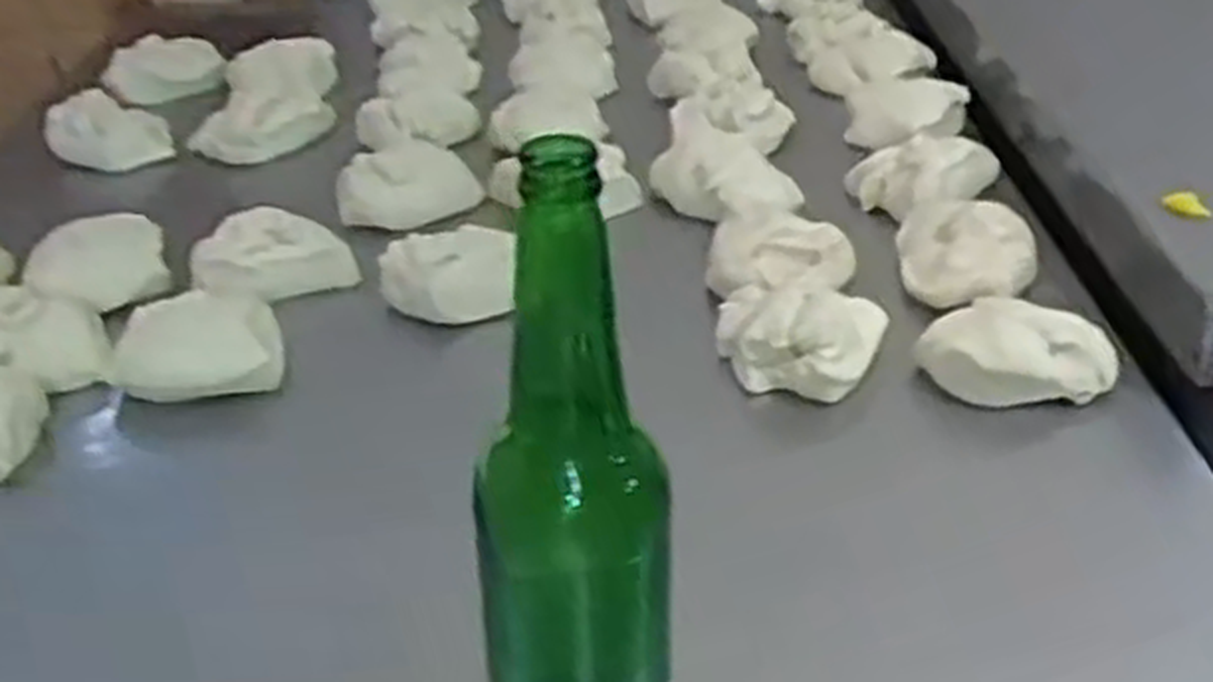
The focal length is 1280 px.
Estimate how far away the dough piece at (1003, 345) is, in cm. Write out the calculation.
Edge pixels: (912, 351), (1117, 352)
Actual span ≈ 12.8 cm
Span in the image = √((1117 − 912)² + (352 − 351)²) = 205 px
Depth = focal length × actual span / span in the image = 1280 × 12.8 / 205 = 79.9 cm
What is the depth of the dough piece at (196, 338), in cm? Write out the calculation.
Edge pixels: (110, 360), (283, 340)
Actual span ≈ 11.1 cm
Span in the image = √((283 − 110)² + (360 − 340)²) = 174 px
Depth = focal length × actual span / span in the image = 1280 × 11.1 / 174 = 81.7 cm
